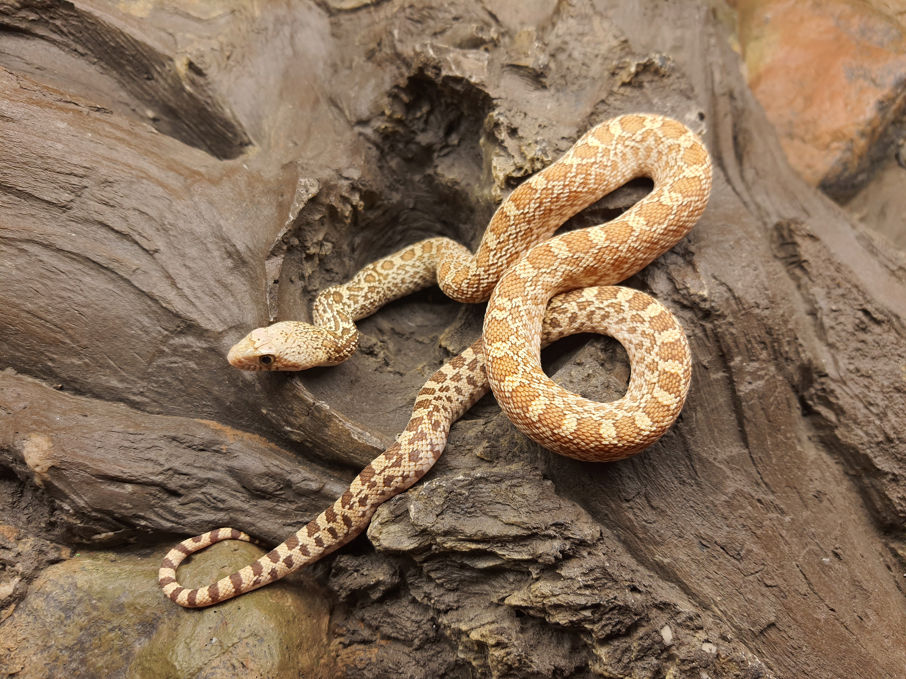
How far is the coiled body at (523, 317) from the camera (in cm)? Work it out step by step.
Endpoints: (162, 588), (691, 132)
Physical size ~ 25.0 cm
Size in the image = sqrt((691 - 162)**2 + (588 - 132)**2) = 698 px
Focal length ~ 680 px
Distance = focal length * physical size / size in the image = 680 * 25.0 / 698 = 24.4 cm
